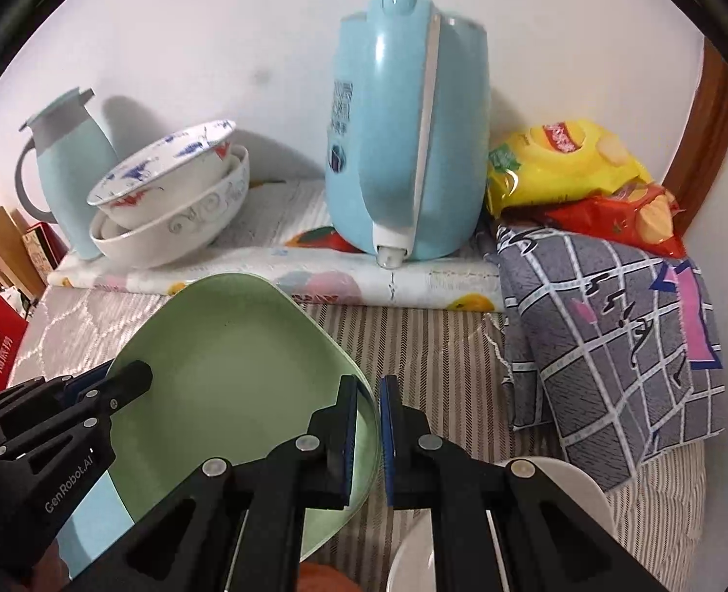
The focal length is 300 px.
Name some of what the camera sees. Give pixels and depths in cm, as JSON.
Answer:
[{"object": "blue kettle", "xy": [406, 137], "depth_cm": 12.2}, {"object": "checked cloth", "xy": [606, 327], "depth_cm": 15.8}, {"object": "white plate", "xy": [416, 562], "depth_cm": 9.3}]

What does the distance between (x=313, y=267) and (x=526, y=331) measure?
0.522 ft

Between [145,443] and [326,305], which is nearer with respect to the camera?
[145,443]

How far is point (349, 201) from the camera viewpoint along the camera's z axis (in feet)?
0.747

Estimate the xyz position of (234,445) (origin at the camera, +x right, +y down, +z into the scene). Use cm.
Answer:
(-7.5, 8.5, 14.5)

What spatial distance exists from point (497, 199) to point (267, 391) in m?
0.242

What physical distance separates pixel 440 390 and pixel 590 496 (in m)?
0.124

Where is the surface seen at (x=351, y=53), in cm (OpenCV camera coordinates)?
(-0.9, -16.5, 15.4)

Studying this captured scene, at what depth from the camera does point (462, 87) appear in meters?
0.152

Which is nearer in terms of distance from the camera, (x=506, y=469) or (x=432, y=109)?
(x=506, y=469)

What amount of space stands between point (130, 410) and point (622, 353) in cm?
32.6

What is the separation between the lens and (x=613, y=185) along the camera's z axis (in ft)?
0.631

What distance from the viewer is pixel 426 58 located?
0.330 ft

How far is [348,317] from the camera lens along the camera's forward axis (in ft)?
0.756

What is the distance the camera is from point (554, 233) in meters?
0.182

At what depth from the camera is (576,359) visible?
0.133 metres

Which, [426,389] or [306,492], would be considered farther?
[426,389]

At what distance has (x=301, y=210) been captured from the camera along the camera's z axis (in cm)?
31.4
